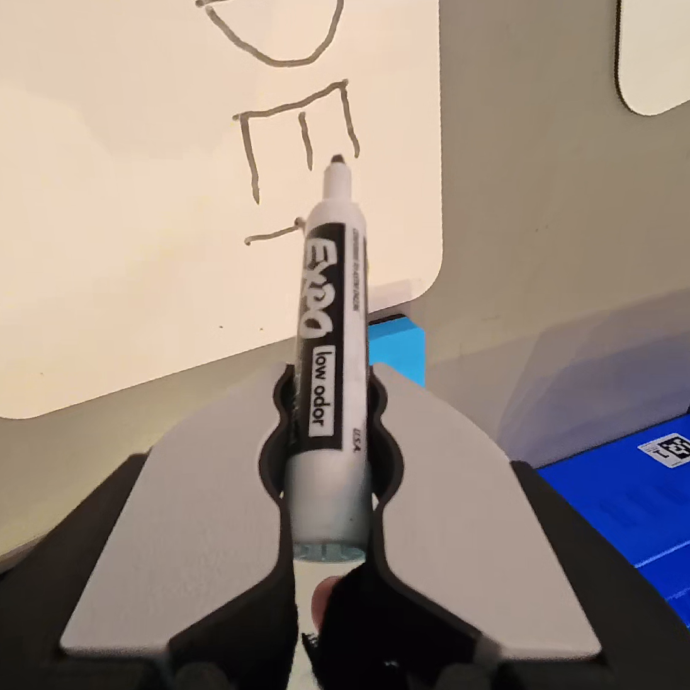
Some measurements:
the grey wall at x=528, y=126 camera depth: 26.1 centimeters.
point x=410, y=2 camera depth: 21.8 centimeters.
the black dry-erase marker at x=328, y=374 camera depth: 10.7 centimeters.
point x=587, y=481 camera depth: 36.4 centimeters.
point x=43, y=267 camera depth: 20.0 centimeters.
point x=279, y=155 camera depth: 22.0 centimeters.
